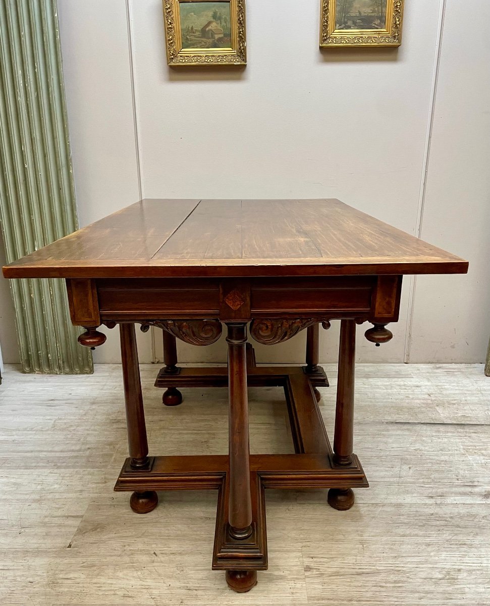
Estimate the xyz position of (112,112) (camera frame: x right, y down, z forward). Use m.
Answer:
(-0.73, -1.04, 2.43)

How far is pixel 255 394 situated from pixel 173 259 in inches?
59.7

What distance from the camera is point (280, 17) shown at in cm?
231

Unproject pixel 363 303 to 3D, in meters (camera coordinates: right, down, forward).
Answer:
(0.31, 0.00, 1.18)

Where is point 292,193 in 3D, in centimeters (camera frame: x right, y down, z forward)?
(27, -63, 256)

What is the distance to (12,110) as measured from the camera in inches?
91.7

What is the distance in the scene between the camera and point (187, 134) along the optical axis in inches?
97.1

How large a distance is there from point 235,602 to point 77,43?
261cm

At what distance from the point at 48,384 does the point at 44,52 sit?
1.78 metres

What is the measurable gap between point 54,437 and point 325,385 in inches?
53.1

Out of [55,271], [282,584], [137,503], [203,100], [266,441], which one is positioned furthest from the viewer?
[203,100]

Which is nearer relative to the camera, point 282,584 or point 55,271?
point 55,271

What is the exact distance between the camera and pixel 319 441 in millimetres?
1751

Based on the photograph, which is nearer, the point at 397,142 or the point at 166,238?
the point at 166,238

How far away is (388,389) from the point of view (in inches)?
98.3

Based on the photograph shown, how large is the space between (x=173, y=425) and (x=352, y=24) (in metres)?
2.23

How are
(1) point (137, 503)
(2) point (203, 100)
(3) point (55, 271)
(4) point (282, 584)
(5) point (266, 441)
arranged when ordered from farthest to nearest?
(2) point (203, 100)
(5) point (266, 441)
(1) point (137, 503)
(4) point (282, 584)
(3) point (55, 271)

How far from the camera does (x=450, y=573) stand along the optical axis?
133cm

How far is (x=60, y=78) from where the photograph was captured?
90.4 inches

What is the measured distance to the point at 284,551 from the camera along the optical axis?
142 cm

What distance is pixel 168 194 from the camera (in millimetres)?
2564

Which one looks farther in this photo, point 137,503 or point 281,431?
point 281,431

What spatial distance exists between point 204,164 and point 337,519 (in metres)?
1.90
